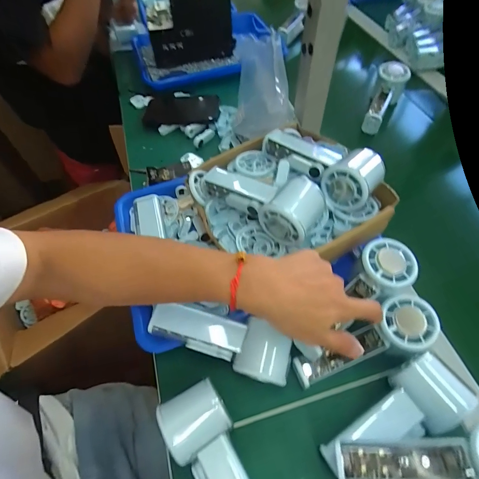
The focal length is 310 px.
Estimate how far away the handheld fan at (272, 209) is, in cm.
36.6
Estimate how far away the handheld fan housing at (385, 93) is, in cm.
57.6
